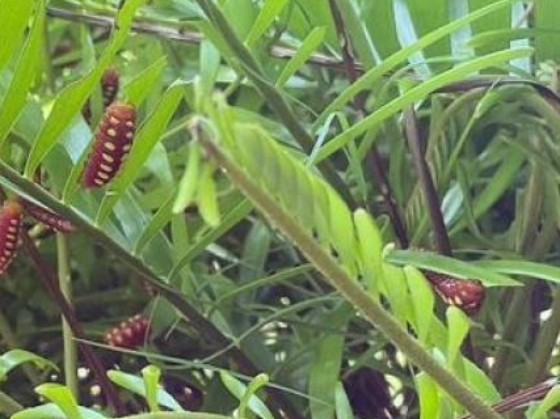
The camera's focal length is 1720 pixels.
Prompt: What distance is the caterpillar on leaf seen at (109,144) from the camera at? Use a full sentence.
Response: The distance from the camera to the caterpillar on leaf seen at (109,144) is 20.2 inches.

